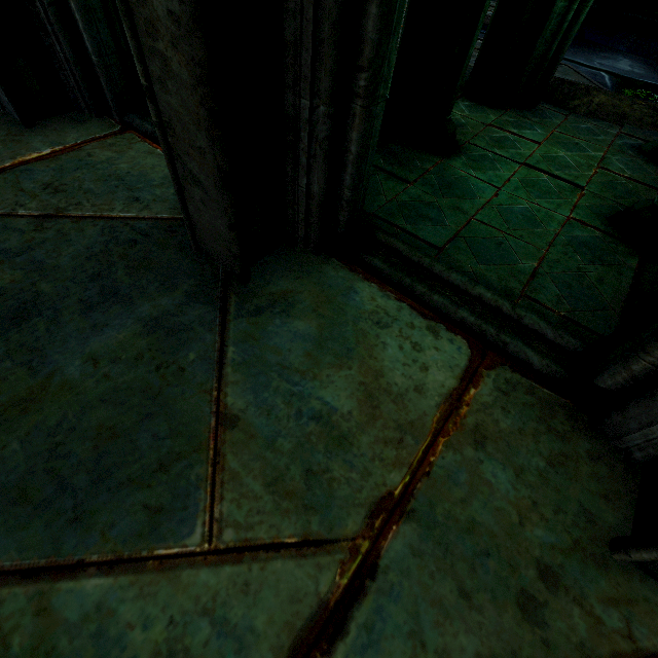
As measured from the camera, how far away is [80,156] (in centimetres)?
322

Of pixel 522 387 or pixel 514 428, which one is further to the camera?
pixel 522 387

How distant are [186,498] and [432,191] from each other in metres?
3.75

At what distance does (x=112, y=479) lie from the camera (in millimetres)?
1630

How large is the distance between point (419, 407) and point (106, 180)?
3359mm

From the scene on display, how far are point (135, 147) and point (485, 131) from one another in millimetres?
4693

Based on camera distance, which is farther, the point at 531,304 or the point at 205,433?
the point at 531,304

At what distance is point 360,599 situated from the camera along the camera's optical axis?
1452mm

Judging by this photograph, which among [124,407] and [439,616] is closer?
[439,616]

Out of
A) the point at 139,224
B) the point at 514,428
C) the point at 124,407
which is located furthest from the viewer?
the point at 139,224

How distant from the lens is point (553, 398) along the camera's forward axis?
2141 mm

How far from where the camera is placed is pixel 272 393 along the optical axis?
1.97 m

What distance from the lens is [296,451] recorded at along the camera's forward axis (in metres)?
1.79

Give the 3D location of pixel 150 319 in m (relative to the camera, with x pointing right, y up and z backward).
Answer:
(-1.19, 0.07, -2.20)

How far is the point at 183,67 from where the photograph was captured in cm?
149

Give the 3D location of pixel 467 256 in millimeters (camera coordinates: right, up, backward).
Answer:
(1328, 696, -3160)

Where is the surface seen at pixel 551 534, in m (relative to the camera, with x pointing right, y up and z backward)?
(1.13, -1.04, -1.67)

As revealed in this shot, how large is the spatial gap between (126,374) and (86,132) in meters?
3.13

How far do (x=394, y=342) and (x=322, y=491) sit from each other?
106 centimetres

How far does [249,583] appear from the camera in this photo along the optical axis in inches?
57.0

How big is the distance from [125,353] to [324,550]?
1.60 metres

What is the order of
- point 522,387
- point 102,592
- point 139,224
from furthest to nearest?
1. point 139,224
2. point 522,387
3. point 102,592

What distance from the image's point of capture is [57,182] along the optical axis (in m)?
2.95
